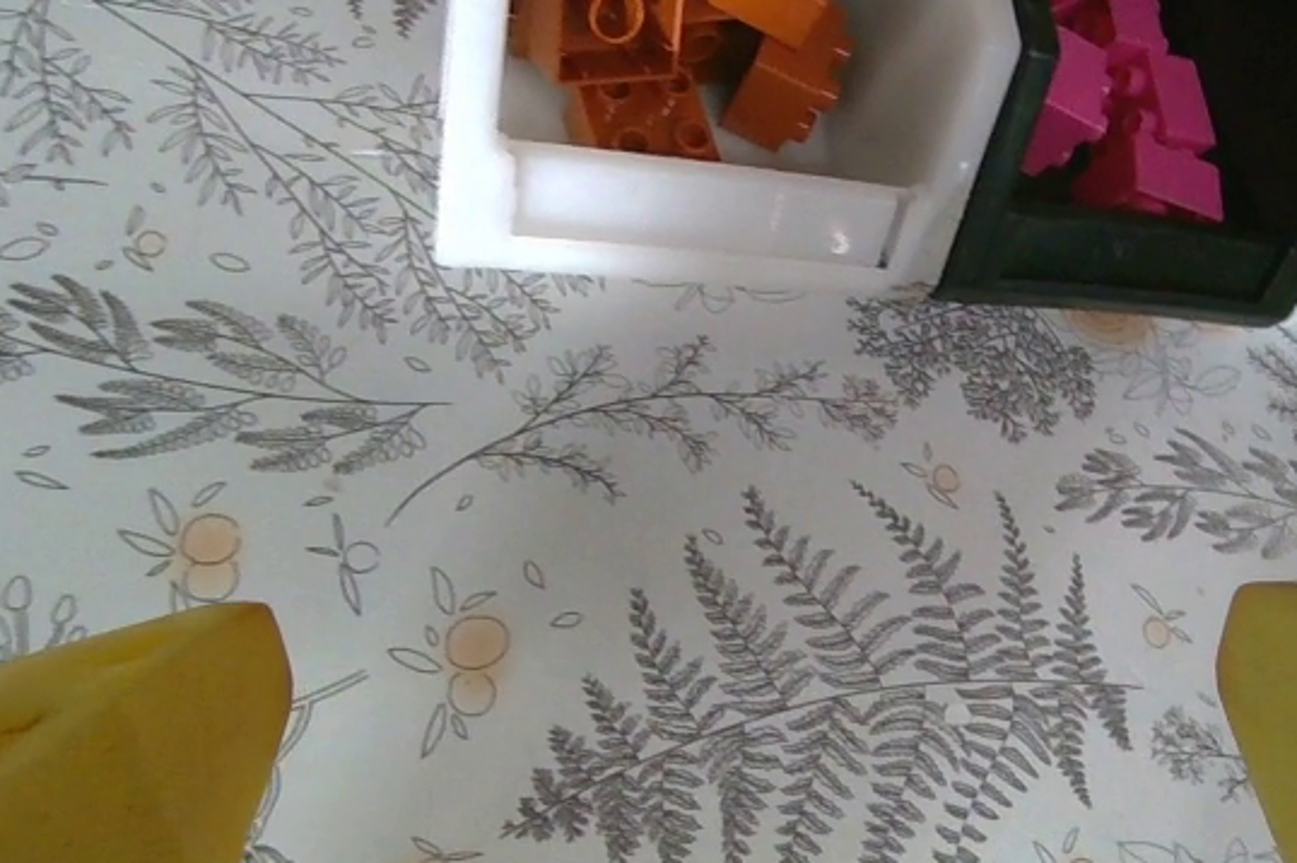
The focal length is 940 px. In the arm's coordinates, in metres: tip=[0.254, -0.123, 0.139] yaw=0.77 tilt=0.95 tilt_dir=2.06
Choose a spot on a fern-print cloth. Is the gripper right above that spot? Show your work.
Fern-print cloth: pixel (673, 574)
Where the gripper would land: (540, 695)
Offset right in the image: about 0.029 m
Offset up in the image: about 0.027 m
Image right, in the arm's axes = (cos(yaw), sin(yaw)) = (cos(0.77), sin(0.77)) = (0.718, 0.696)
Image up, in the arm's axes = (-sin(yaw), cos(yaw)) = (-0.696, 0.718)
Move = offset right * image right + offset up * image up = 0.029 * (0.718, 0.696) + 0.027 * (-0.696, 0.718) = (0.002, 0.040) m
Goal = tip + move = (0.254, -0.123) + (0.002, 0.040) = (0.256, -0.083) m
Length of the move = sqrt(0.002^2 + 0.040^2) = 0.040 m
Lined up (within 0.02 m)? 0.040 >= 0.02, so no
